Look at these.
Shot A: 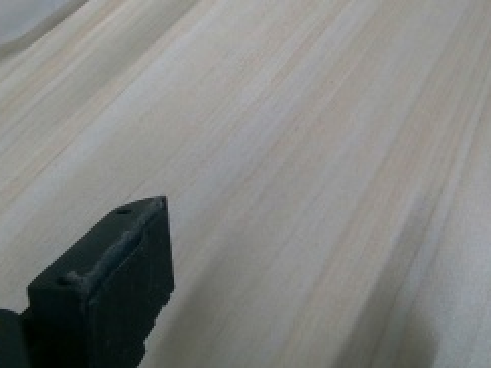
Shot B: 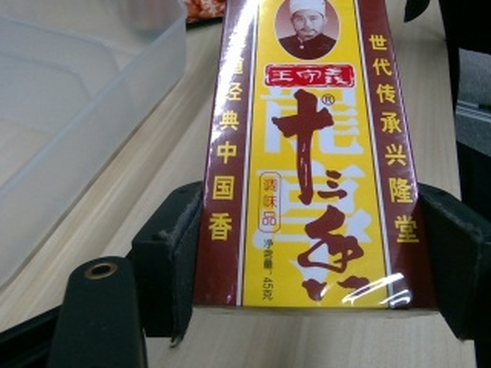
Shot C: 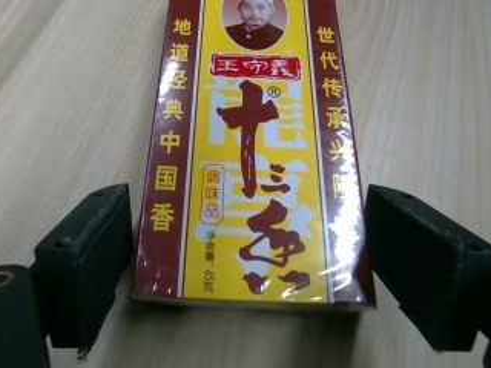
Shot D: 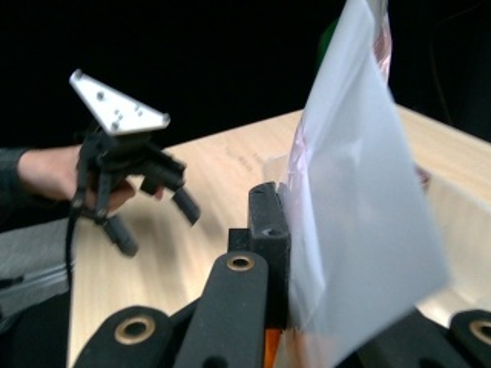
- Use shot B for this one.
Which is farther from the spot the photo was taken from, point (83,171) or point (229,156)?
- Point (83,171)
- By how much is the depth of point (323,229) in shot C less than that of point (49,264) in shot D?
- 50.3 in
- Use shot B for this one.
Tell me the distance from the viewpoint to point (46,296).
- Around 6.6 in
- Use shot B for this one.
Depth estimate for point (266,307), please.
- Around 3.1 in
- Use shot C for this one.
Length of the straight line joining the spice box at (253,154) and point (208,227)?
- Around 1.0 in
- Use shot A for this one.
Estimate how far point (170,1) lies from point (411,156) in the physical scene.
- Around 4.1 in
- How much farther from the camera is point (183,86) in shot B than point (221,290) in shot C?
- 7.2 in
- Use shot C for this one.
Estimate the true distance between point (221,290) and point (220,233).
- Around 0.6 in
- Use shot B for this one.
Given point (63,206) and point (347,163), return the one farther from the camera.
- Point (63,206)
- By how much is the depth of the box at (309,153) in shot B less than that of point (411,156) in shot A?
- 1.8 in
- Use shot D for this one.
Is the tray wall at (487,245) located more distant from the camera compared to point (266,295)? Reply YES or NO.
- YES
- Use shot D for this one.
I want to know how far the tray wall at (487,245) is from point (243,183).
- Around 12.0 in
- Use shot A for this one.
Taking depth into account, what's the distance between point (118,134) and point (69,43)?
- Around 1.6 in
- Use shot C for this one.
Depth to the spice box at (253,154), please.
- Around 3.7 in
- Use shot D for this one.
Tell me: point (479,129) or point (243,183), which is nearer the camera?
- Point (243,183)
